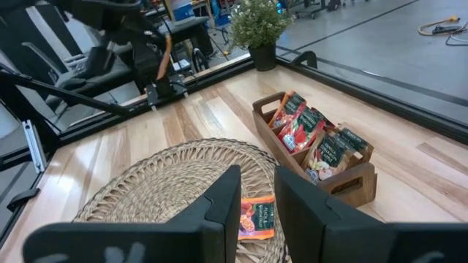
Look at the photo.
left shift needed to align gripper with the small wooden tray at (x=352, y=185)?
No.
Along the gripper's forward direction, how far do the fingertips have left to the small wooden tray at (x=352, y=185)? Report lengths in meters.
0.145 m.
